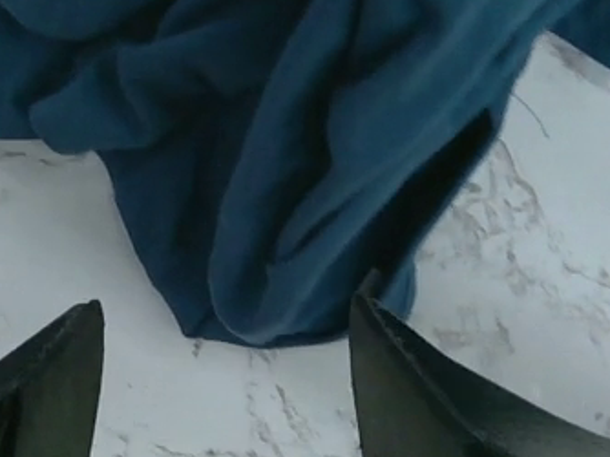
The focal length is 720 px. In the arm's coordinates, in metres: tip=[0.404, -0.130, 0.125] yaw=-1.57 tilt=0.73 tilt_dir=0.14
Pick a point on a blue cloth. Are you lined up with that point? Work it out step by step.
Blue cloth: at (280, 10)
Spot straight below the gripper: (246, 270)
Gap right in the picture ≈ 0.009 m
Gap up in the picture ≈ 0.067 m
Picture right, in the arm's axes = (cos(yaw), sin(yaw)) = (cos(-1.57), sin(-1.57)) = (0.001, -1.000)
Picture up, in the arm's axes = (-sin(yaw), cos(yaw)) = (1.000, 0.001)
Move = gap right · picture right + gap up · picture up = 0.009 · (0.001, -1.000) + 0.067 · (1.000, 0.001) = (0.067, -0.009) m
New position = tip + move = (0.404, -0.130) + (0.067, -0.009) = (0.471, -0.139) m
Length of the move = √(0.067² + (-0.009)²) = 0.068 m
Lined up (within 0.02 m)? 0.068 ≥ 0.02, so no
